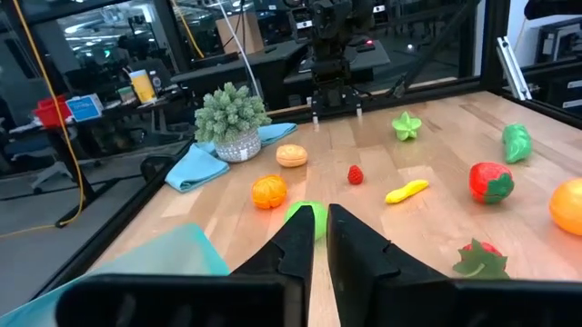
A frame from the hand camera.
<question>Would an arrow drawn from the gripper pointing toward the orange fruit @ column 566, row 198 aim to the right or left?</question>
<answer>right</answer>
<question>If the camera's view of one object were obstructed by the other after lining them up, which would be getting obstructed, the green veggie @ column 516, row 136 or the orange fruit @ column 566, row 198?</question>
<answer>the green veggie</answer>
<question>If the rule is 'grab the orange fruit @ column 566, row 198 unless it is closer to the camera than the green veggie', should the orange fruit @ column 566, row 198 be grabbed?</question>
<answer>no</answer>
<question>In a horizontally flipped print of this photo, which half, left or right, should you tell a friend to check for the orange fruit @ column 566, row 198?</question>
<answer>left</answer>
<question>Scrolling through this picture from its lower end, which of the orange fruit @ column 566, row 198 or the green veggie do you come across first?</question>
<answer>the orange fruit</answer>
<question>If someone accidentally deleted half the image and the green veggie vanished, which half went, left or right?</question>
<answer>right</answer>
